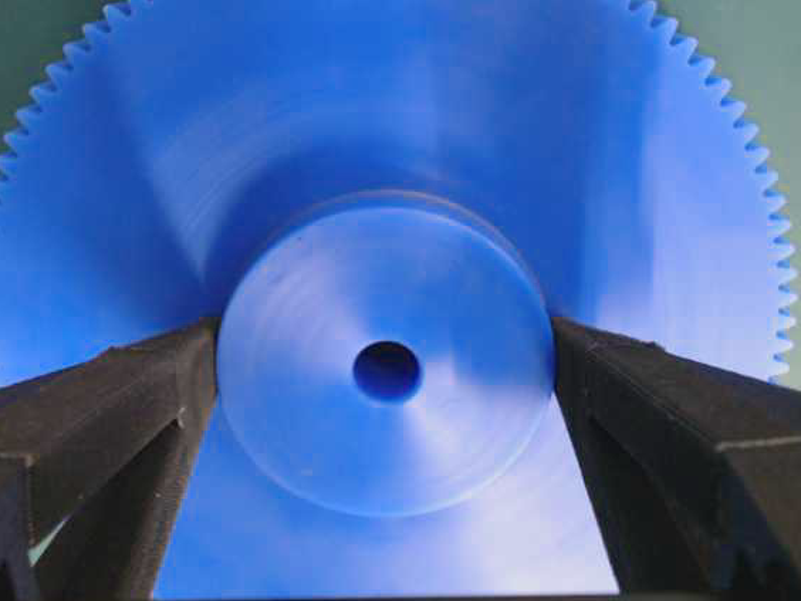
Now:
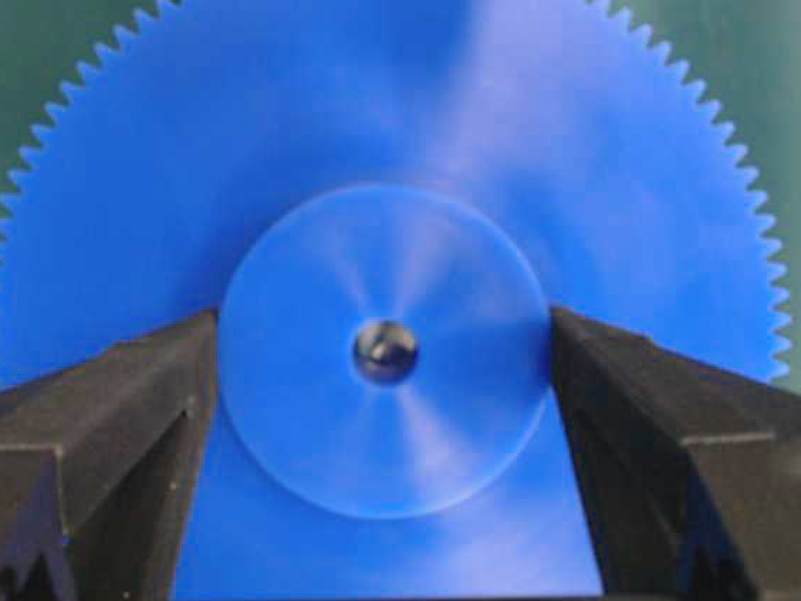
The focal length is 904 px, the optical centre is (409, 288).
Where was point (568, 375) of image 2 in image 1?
on the gripper
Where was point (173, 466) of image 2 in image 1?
on the gripper
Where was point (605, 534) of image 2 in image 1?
on the gripper
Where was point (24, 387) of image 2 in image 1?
on the gripper
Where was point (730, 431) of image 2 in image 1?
on the gripper
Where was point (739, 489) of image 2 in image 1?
on the gripper
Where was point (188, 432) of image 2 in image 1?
on the gripper
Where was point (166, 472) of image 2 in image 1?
on the gripper
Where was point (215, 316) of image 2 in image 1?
moved
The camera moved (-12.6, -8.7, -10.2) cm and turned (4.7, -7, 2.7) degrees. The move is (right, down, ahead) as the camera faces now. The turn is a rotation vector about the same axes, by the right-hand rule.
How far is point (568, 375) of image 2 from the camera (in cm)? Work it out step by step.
Same point in image 1: it moves with the camera, so can't triangulate
Depth: about 14.8 cm
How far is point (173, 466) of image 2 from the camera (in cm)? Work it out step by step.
Same point in image 1: it moves with the camera, so can't triangulate
Depth: about 13.8 cm
